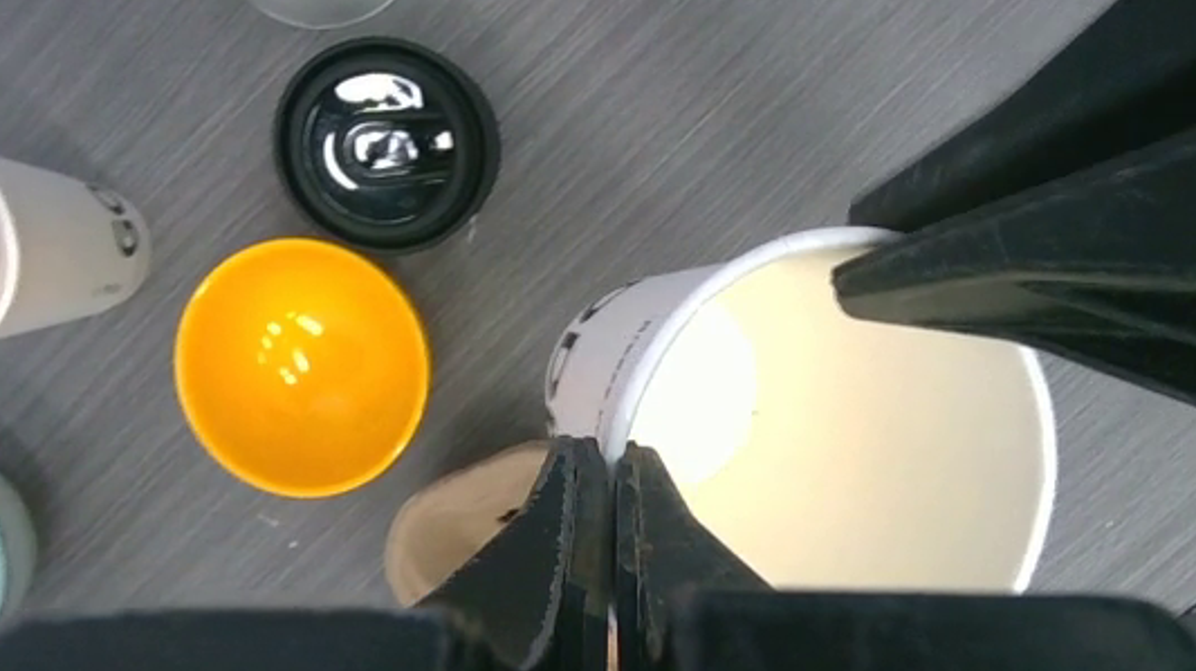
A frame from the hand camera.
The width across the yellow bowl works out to 111 millimeters.
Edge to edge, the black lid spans 90 millimeters.
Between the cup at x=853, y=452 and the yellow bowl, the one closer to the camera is the cup.
